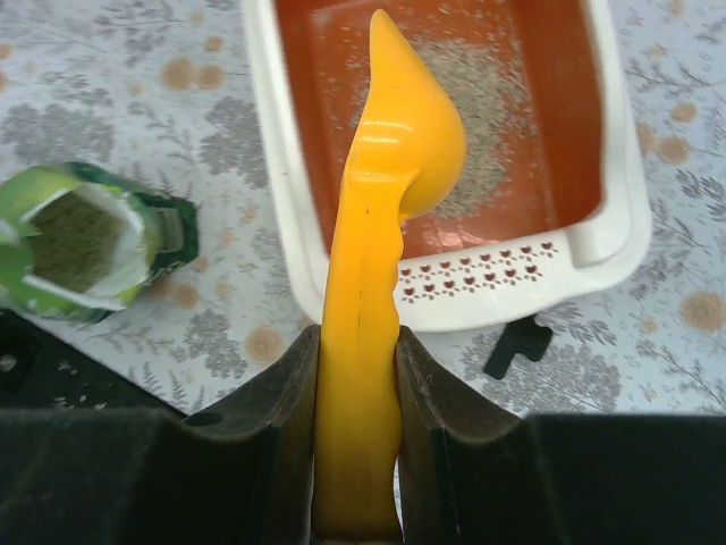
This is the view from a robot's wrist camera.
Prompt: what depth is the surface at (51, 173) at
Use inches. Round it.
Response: 13 in

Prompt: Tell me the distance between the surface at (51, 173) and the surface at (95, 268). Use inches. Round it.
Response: 3 in

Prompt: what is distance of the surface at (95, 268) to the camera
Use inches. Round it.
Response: 13 in

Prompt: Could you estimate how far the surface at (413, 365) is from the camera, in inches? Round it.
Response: 4 in

